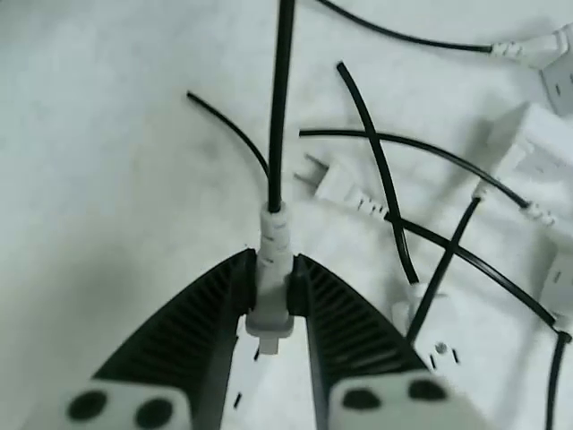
[request] What's the depth of the small white two-prong plug at (269, 309) in this frame?
[reply] around 128 mm
[request] In this picture, how far from the camera is the spot at (97, 35)?
[reply] around 241 mm
[request] Depth reading at the spot at (235, 237)?
[reply] around 220 mm
[request] Looking at this photo, what's the depth of the spot at (252, 231)?
[reply] around 222 mm
[request] How far are the spot at (252, 231) and the small white two-prong plug at (269, 309) from each other?
[reply] around 97 mm
[request] Quick one: depth of the spot at (476, 99)?
[reply] around 251 mm
[request] Along the viewing direction, how far away is the spot at (519, 403)?
[reply] around 216 mm
